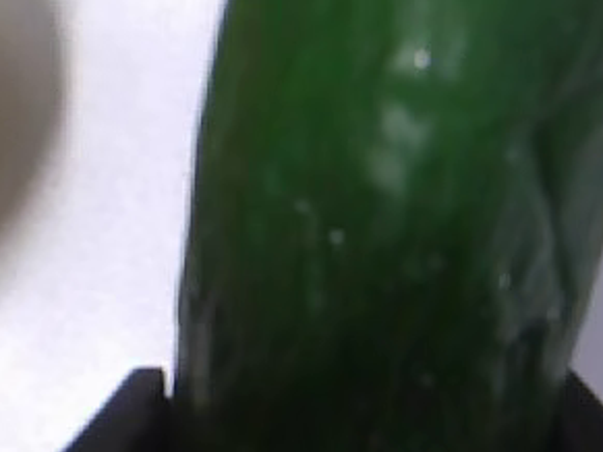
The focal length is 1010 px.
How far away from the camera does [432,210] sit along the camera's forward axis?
0.075 meters

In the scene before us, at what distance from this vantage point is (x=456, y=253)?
3.02 inches

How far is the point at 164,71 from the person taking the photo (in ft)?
0.380

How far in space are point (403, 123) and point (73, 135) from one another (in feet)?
0.198

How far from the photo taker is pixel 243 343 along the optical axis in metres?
0.085

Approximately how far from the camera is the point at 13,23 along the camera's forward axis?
11.6cm

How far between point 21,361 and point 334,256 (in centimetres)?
7.7

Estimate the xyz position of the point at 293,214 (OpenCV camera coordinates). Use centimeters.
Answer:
(-0.1, -0.1, 7.8)

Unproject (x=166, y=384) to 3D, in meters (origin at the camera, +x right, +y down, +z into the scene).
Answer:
(-0.015, 0.017, 0.111)

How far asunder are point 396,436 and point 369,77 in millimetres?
30

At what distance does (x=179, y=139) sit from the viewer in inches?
4.72

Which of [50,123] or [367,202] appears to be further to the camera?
[50,123]

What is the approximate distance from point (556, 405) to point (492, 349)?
0.021 meters

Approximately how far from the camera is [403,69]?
71 millimetres

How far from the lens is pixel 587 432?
9.8 cm

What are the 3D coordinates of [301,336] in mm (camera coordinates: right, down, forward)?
(0, 9, 81)

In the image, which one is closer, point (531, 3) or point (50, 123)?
point (531, 3)

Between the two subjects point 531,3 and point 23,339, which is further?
point 23,339

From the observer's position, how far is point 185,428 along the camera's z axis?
97mm

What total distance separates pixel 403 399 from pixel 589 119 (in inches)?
1.05

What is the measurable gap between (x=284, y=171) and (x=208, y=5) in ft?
0.132
